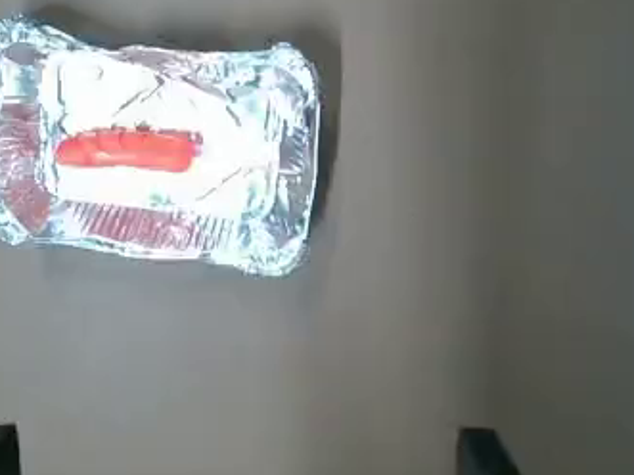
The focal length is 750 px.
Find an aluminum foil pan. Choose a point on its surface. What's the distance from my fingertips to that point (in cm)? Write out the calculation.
Where the fingertips would meet: pixel (243, 439), depth: about 15.6 cm
Aluminum foil pan: pixel (154, 150), depth: about 52.4 cm
Forward = object depth - fingertip depth = 52.4 - 15.6 = 36.8 cm
Right of the fingertips: about -8.2 cm
Down from the fingertips: about -8.4 cm
Total distance = sqrt(forward^2 + right^2 + down^2) = sqrt(36.8^2 + (-8.2)^2 + (-8.4)^2) = 38.6 cm
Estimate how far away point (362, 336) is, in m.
0.57
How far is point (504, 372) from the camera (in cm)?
57.0
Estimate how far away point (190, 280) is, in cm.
56.5
